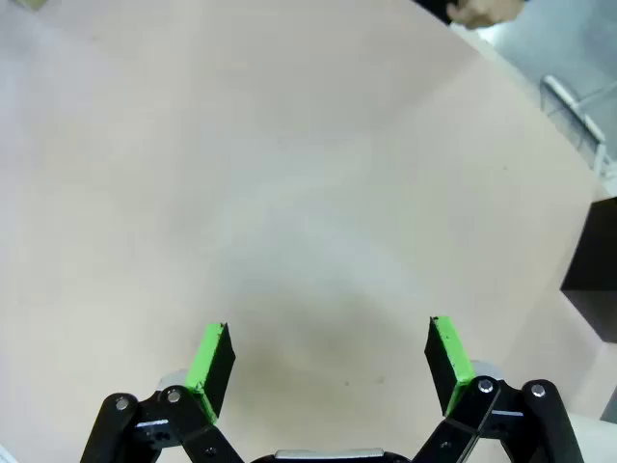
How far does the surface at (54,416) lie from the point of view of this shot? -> 8.3 inches
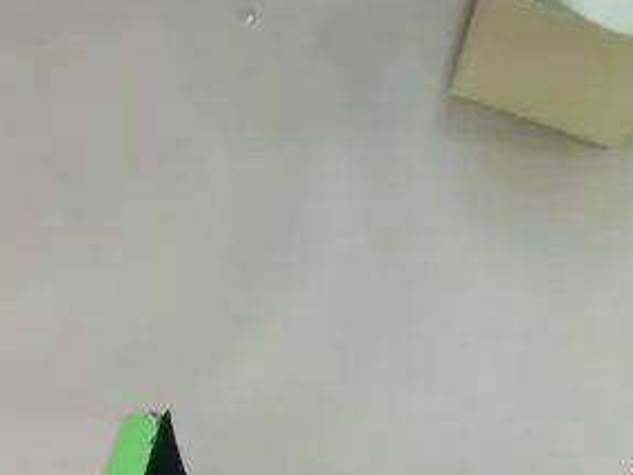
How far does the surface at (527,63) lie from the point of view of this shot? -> 12.8 inches
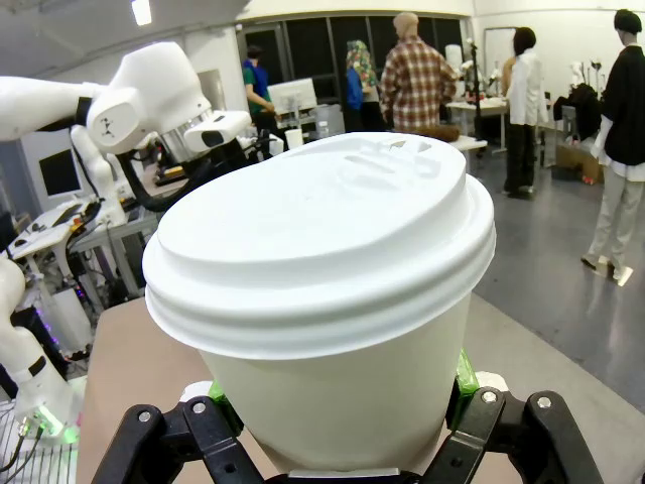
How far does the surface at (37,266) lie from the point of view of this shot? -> 69.8 inches
